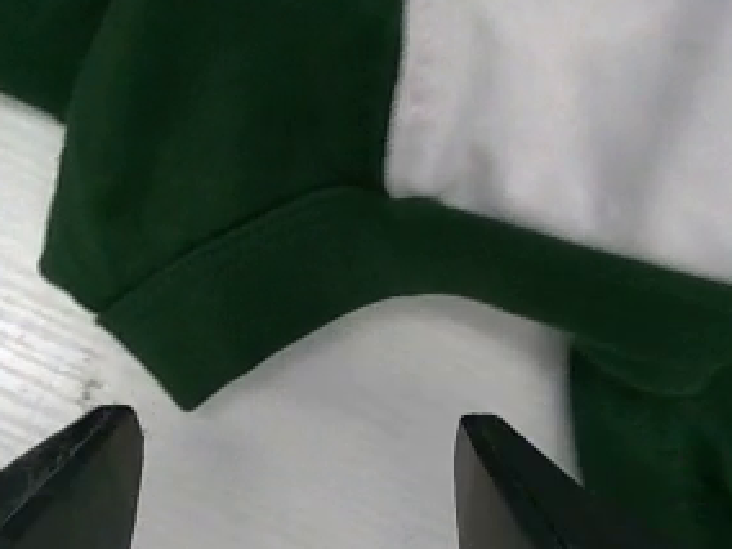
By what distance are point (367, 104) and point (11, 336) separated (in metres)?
0.090

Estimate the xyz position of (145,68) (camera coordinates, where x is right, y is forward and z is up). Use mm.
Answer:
(-35, 158, 32)

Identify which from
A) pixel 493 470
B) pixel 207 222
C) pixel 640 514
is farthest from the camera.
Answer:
pixel 640 514

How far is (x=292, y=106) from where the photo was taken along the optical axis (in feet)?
0.532

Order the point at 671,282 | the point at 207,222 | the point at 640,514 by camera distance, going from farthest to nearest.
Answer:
1. the point at 640,514
2. the point at 207,222
3. the point at 671,282

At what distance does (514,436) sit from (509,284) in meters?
0.040

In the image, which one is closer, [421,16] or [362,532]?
[421,16]

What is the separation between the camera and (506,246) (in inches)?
6.29

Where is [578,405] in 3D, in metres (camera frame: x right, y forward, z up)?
(0.042, 0.199, -0.026)

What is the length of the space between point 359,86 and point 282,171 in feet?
0.061

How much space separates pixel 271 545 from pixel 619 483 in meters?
0.073

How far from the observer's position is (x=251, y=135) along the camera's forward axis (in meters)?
0.164

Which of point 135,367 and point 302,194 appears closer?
point 302,194

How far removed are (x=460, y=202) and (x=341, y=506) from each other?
0.082 m

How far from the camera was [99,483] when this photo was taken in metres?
0.127

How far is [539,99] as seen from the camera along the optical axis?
0.153 m

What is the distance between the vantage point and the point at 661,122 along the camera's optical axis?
144 mm

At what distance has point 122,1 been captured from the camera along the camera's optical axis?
15.6 centimetres

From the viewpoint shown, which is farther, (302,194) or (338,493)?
(338,493)

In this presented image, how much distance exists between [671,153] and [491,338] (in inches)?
2.77

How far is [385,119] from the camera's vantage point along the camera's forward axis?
6.33 inches

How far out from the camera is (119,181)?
0.548 feet

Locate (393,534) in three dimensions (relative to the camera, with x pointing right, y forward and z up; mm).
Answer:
(6, 212, -55)
